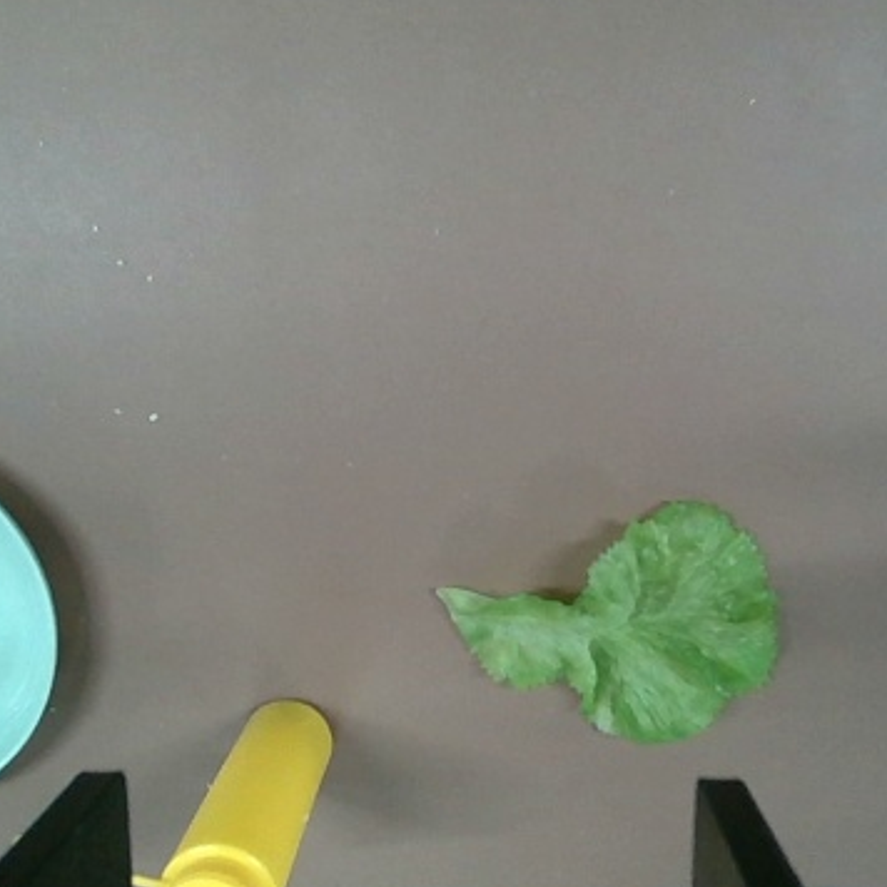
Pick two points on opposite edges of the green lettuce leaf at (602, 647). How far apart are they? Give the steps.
Physical span ≈ 14.4 cm
Edge pixels: (504, 684), (768, 587)
Apparent span = √((768 − 504)² + (684 − 587)²) = 281 px
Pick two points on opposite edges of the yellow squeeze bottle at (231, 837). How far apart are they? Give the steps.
Physical span ≈ 4.7 cm
Edge pixels: (198, 814), (287, 877)
Apparent span = √((287 − 198)² + (877 − 814)²) = 109 px
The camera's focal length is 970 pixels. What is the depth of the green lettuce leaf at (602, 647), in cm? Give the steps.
Depth = focal length × physical span ÷ apparent span = 970 × 14.4 ÷ 281 = 49.7 cm
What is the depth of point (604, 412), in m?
0.48
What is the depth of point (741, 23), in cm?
44.6
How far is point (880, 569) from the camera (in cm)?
49.1
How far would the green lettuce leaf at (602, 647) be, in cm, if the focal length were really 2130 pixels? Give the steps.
Depth = focal length × physical span ÷ apparent span = 2130 × 14.4 ÷ 281 = 109.2 cm
